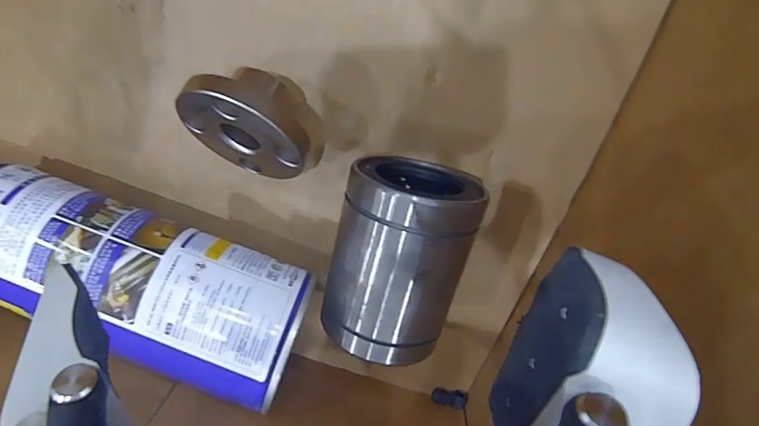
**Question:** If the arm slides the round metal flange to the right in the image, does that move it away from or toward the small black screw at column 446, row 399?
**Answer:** toward

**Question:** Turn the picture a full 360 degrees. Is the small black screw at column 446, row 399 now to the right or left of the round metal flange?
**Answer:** right

